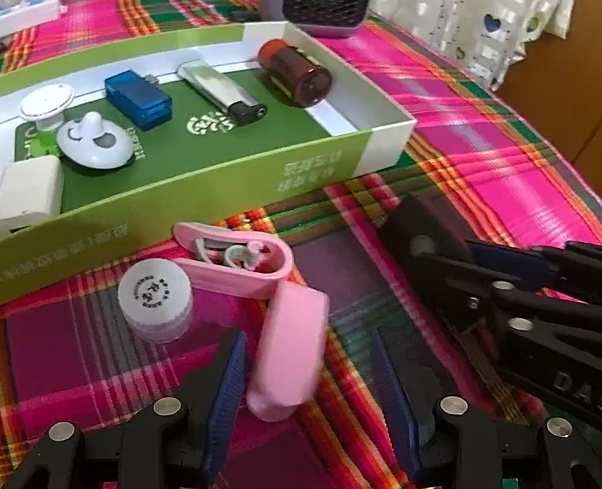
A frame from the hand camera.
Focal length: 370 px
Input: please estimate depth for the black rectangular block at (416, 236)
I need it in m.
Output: ~0.159 m
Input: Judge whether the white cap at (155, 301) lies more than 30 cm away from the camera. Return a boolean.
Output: false
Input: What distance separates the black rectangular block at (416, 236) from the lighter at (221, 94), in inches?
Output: ~5.7 in
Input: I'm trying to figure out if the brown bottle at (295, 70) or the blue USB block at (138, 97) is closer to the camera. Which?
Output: the blue USB block
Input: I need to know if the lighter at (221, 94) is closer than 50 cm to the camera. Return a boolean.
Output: true
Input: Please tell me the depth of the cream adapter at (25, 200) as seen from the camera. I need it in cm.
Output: ~12.1 cm
